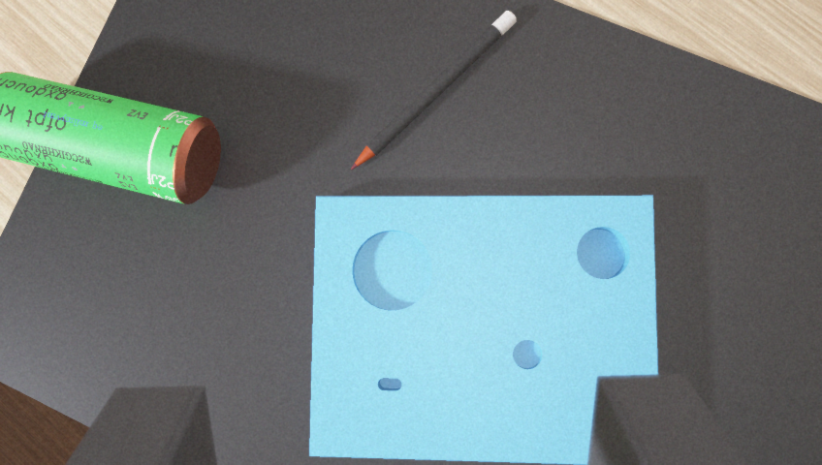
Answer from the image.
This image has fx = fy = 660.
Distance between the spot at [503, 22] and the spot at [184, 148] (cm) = 20.4
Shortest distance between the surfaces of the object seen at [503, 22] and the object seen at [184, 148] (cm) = 8.3
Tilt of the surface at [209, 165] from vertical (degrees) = 0
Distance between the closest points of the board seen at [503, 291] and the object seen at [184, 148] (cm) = 6.9
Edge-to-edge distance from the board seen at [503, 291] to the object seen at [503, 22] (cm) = 1.9
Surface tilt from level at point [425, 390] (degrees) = 0
